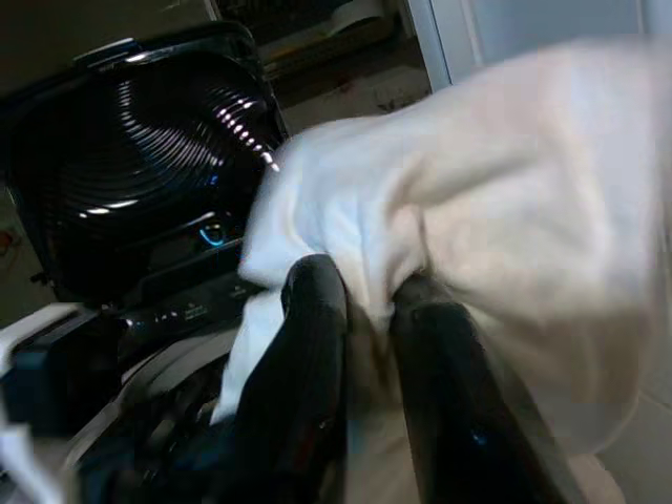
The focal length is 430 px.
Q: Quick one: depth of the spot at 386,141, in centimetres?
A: Maybe 10.2 cm.
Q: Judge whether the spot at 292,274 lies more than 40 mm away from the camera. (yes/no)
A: Yes
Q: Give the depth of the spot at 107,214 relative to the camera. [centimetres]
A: That's 69.4 cm.
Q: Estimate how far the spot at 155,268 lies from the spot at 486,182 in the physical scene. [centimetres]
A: About 75.1 cm, straight-line.
